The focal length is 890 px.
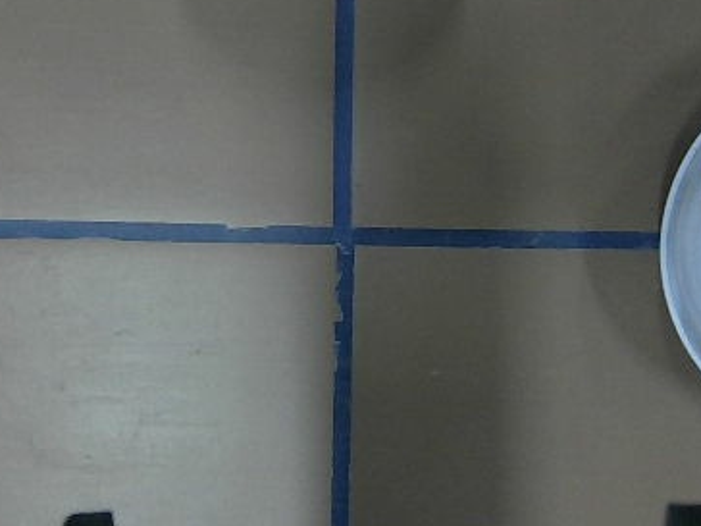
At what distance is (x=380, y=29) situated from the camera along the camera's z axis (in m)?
0.470

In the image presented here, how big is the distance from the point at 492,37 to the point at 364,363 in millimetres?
188

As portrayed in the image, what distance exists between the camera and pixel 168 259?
0.478m

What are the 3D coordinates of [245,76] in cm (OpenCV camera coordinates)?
(-5.6, -10.0, 46.8)

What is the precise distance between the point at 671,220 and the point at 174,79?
27.0cm

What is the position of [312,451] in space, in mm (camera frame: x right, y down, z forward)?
(-21, 103, 496)

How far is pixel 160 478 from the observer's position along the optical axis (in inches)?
19.38

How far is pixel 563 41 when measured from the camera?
0.477 m

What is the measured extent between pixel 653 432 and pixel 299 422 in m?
0.196

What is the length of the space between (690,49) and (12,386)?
1.341 feet

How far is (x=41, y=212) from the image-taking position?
0.470 meters

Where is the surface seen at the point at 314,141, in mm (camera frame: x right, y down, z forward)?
(-19, -65, 475)

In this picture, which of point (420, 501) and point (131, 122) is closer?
point (131, 122)

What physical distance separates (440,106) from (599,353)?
0.530 ft

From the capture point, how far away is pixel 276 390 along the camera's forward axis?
490mm

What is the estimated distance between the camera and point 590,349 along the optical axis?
0.500 m

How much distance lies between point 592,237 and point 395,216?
0.108 metres

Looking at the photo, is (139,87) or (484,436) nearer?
(139,87)

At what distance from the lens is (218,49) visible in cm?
46.6

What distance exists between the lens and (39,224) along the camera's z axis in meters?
0.471
